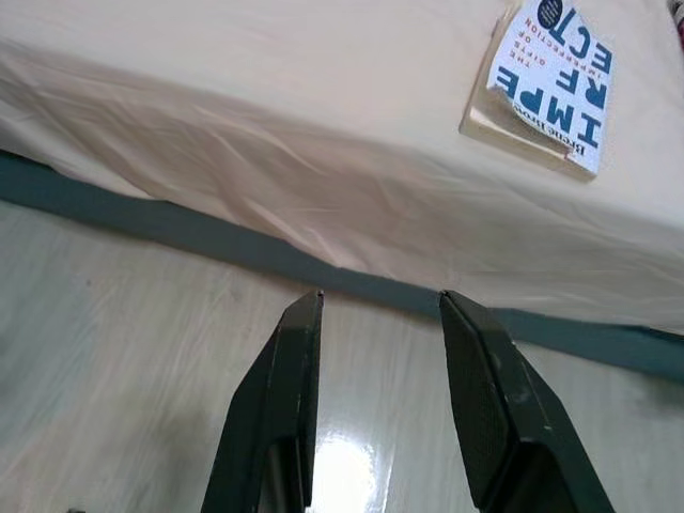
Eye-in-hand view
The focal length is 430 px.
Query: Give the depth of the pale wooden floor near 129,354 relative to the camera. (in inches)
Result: 27.8
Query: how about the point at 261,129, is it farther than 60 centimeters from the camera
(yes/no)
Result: no
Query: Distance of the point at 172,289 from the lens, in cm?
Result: 76.5
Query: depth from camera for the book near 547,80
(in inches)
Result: 18.3
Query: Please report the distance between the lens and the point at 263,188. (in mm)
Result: 529
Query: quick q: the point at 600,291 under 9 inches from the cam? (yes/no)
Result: no
